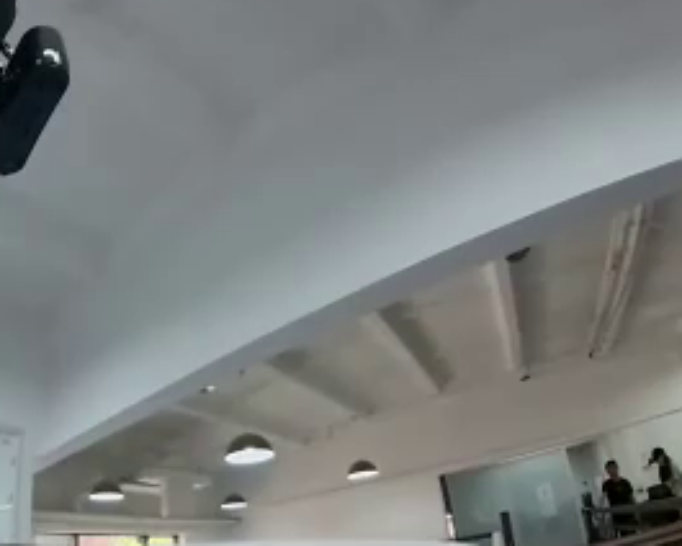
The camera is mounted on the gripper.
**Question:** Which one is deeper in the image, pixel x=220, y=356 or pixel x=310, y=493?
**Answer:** Pixel x=310, y=493.

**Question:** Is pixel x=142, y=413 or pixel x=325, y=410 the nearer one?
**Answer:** Pixel x=142, y=413.

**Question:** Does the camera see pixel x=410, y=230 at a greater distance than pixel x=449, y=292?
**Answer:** Nope.

